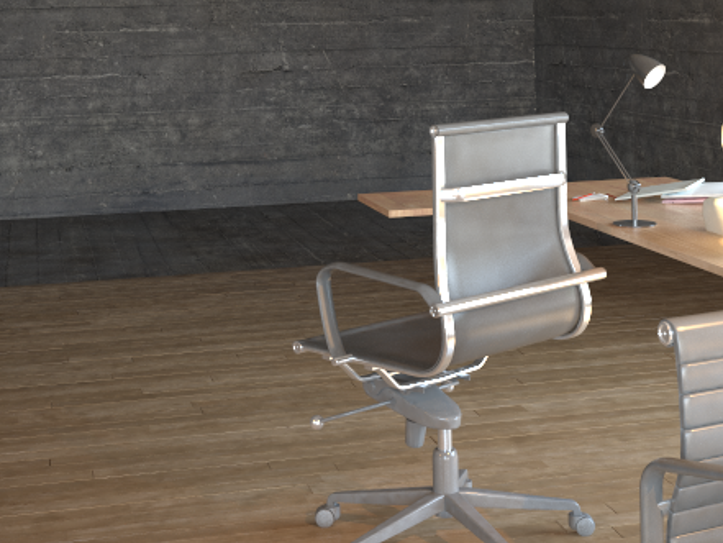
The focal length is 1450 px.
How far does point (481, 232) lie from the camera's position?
3.27 m

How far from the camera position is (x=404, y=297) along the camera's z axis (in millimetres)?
6492

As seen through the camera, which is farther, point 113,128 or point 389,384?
point 113,128

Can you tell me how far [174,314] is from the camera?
6.30 m

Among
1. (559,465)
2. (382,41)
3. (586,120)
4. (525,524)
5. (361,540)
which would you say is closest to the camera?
(361,540)

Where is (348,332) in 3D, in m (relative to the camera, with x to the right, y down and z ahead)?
(-0.03, 0.14, 3.62)

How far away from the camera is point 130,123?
393 inches

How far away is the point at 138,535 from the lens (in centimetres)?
372

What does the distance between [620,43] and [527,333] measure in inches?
234

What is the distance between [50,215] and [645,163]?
4015mm

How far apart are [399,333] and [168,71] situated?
669cm

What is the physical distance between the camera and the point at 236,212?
994 cm

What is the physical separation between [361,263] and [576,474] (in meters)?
3.42

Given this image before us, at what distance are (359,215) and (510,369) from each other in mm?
4515

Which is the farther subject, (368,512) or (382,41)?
(382,41)

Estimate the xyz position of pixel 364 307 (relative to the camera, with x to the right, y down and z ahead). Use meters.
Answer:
(0.02, 0.15, 6.31)

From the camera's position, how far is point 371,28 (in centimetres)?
1023

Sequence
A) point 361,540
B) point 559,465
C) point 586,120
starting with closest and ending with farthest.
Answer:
point 361,540 < point 559,465 < point 586,120

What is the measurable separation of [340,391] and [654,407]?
104cm

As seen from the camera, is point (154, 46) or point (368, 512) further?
point (154, 46)

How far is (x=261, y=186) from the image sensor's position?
33.6 feet

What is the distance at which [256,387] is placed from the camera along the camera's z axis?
5059mm

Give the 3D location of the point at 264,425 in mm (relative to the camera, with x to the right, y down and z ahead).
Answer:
(-294, 459, 4616)
